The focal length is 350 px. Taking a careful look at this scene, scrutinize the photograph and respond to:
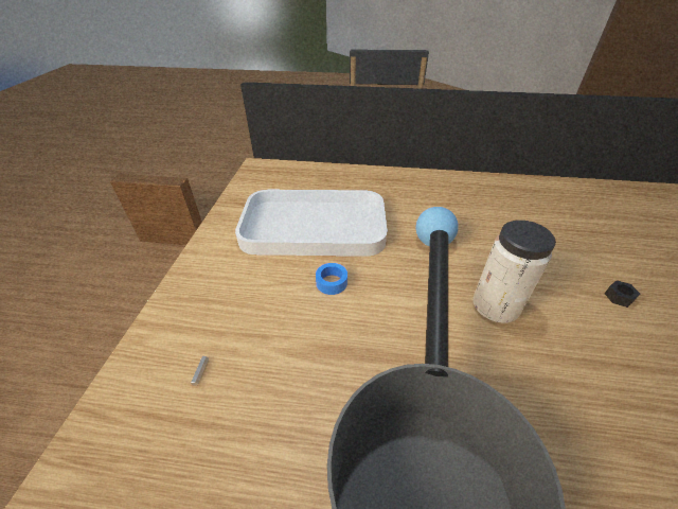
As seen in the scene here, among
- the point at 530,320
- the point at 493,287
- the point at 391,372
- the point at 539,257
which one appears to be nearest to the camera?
the point at 391,372

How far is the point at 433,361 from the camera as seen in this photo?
32.8cm

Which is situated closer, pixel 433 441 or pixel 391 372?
pixel 391 372

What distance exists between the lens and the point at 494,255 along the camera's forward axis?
0.425m

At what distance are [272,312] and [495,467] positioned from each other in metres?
0.312

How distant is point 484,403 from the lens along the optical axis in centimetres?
32.1

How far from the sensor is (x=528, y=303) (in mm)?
499

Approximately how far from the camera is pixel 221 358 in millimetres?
437

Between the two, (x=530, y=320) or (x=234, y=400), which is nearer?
(x=234, y=400)

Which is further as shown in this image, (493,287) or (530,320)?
(530,320)

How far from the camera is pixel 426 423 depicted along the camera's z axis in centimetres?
37.4

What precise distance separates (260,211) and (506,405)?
0.509 m

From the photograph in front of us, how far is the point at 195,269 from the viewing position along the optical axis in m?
0.552

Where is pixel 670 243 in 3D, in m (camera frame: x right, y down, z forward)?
(0.557, -0.019, 0.593)

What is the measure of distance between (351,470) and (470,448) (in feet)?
0.404

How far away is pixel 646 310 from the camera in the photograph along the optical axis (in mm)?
489

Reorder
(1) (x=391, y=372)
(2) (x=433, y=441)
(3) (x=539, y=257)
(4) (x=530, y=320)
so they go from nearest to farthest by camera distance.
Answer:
(1) (x=391, y=372), (2) (x=433, y=441), (3) (x=539, y=257), (4) (x=530, y=320)

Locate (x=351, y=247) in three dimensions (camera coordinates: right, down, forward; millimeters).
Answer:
(19, -11, 562)

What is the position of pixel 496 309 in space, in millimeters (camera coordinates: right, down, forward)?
(203, 70, 455)

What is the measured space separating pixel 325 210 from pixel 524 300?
0.368m

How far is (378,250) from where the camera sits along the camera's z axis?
57.3 cm

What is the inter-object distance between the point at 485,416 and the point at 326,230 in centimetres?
38.2

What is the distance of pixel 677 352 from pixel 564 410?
18.9cm
